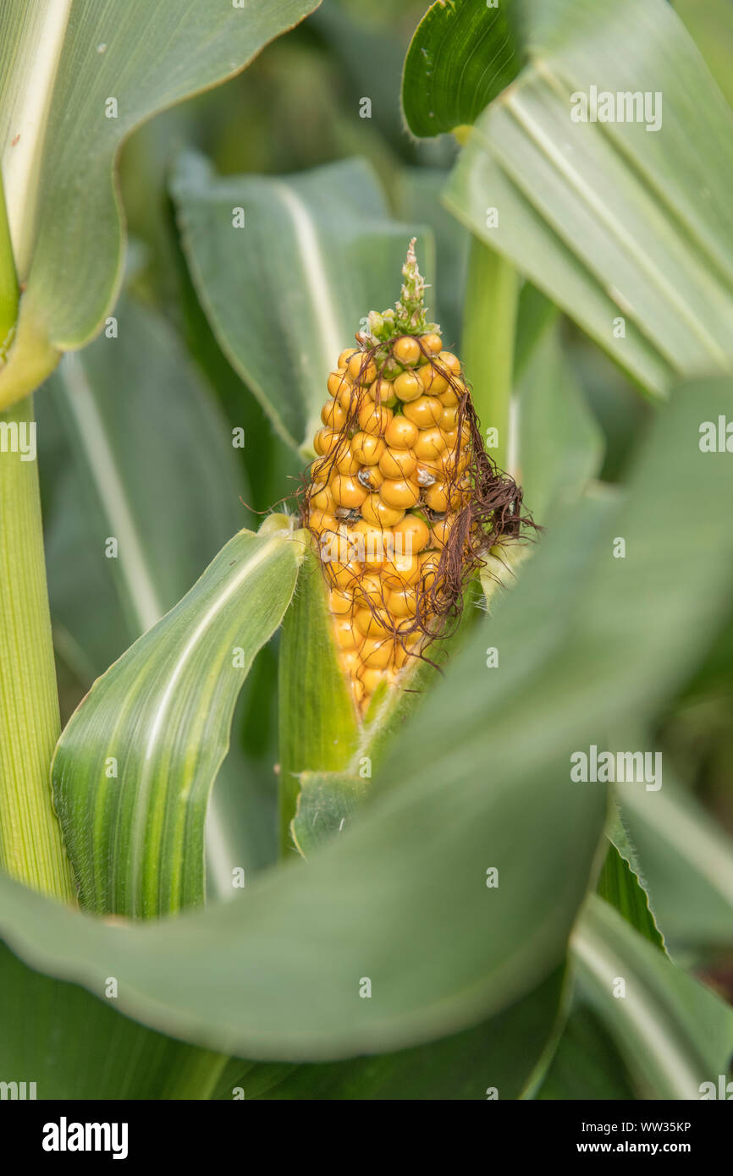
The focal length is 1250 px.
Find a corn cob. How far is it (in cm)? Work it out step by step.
Position in the image: (400, 493)
Edge pixels: (361, 711), (410, 243)
Apparent size = sqrt((410 - 361)^2 + (711 - 243)^2) = 471 px
Actual size: about 13.0 cm
Distance = focal length * actual size / apparent size = 1250 * 13.0 / 471 = 34.5 cm
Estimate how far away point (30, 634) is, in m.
0.34
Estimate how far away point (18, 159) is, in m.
0.35
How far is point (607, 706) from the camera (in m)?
0.21
